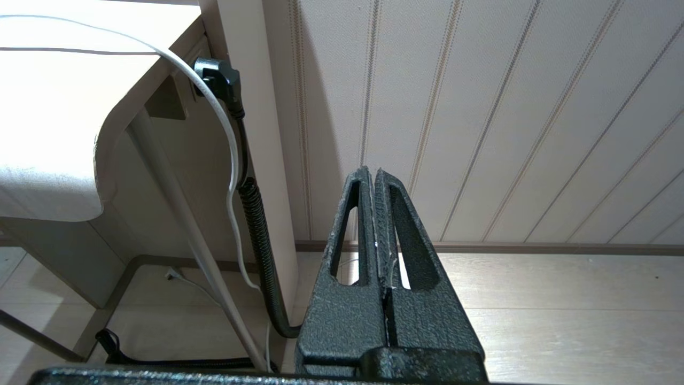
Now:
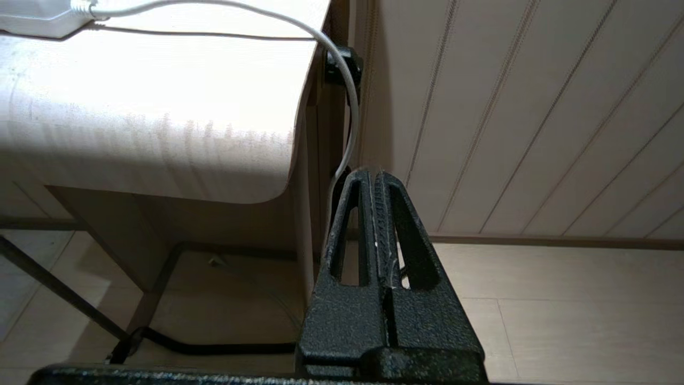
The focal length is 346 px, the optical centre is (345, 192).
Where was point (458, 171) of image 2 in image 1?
[408, 179]
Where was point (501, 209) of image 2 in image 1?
[458, 217]
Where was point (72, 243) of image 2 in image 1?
[27, 260]
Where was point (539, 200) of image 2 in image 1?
[495, 207]
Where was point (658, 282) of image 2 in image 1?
[623, 288]
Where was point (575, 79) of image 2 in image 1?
[510, 85]
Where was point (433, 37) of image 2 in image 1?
[360, 46]
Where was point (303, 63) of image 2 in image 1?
[134, 77]
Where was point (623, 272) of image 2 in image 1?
[588, 279]
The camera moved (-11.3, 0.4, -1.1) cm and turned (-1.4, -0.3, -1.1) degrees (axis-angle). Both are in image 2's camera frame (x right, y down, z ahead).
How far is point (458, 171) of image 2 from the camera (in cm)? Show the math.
Match in image 1: (408, 179)
Lens distortion: small
Without the rotation = (408, 179) rotated by (1.4, 0.3, 1.1) degrees = (410, 172)
Parallax in x = 410 − 458 = -48 px
Pixels from centre = 410 − 345 = 65 px
Depth = (focal length × move right − pixels from centre × move ahead) ÷ parallax = (346 × (-11.3) − 65 × (-1.1)) ÷ (-48) = (-3909.8 − (-71.5)) ÷ (-48) = -3838.3 ÷ (-48) = 80.0 cm
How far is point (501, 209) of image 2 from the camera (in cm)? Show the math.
Match in image 1: (458, 217)
Lens distortion: small
Without the rotation = (458, 217) rotated by (1.4, 0.3, 1.1) degrees = (459, 211)
Parallax in x = 459 − 501 = -42 px
Pixels from centre = 459 − 345 = 114 px
Depth = (focal length × move right − pixels from centre × move ahead) ÷ parallax = (346 × (-11.3) − 114 × (-1.1)) ÷ (-42) = (-3909.8 − (-125.4)) ÷ (-42) = -3784.4 ÷ (-42) = 90.1 cm
